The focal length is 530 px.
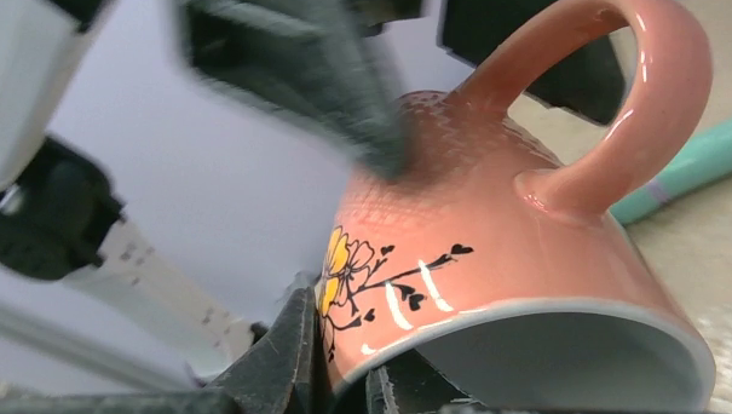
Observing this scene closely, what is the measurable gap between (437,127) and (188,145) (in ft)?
2.246

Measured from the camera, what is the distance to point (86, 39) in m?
0.275

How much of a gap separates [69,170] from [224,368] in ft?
0.797

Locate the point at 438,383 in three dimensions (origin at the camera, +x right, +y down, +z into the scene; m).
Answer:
(0.012, 0.028, 0.083)

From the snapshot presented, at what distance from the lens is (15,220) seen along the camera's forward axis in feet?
1.197

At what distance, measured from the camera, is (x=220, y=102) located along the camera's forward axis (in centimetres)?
74.4

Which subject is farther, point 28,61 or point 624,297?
point 28,61

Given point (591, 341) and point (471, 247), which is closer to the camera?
point (471, 247)

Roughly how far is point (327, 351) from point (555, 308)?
0.044 meters

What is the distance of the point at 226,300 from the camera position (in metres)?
0.861

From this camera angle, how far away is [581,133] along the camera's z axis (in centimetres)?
52.0

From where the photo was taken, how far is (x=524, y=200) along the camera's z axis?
0.106 meters

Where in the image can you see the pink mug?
(501, 234)

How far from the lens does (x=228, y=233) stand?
32.20 inches

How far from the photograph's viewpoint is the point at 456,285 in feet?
0.301

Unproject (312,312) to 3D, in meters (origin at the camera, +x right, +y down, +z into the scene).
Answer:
(-0.012, 0.024, 0.120)

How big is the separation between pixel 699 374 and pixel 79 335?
91.3 centimetres

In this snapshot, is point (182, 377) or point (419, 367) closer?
point (419, 367)
